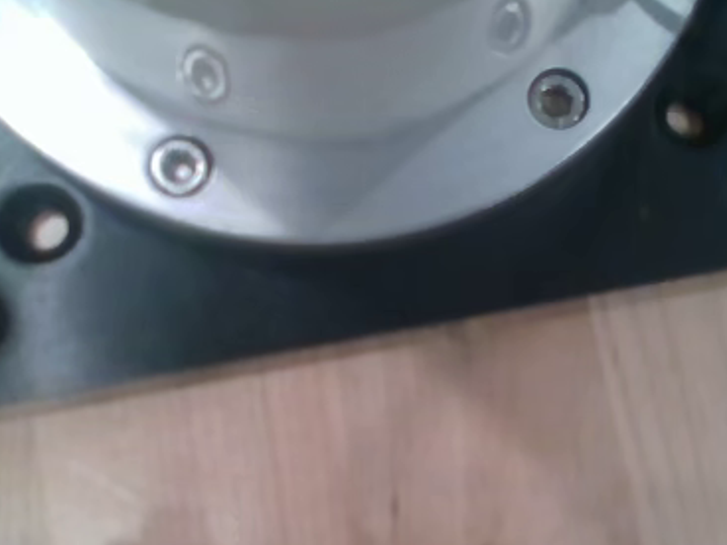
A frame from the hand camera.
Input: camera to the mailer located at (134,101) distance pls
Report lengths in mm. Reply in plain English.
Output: I can't find the mailer in this picture.
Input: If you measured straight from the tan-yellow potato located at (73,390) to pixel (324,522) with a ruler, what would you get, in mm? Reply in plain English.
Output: I don't see the tan-yellow potato anywhere in the frame.
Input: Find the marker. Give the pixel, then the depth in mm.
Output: No marker in view, so I can't say.
Input: camera to pixel (141,4) distance pls
Report lengths in mm. Reply in plain English.
Output: Roughly 103 millimeters.
Input: depth of pixel (204,220)
Report lengths in mm. Reply in plain English.
Output: It's 167 millimeters away.
Input: From pixel (105,32), how far is the black base plate located at (388,291), in mm? Reply in plain English.
Output: Roughly 59 millimeters in a straight line.
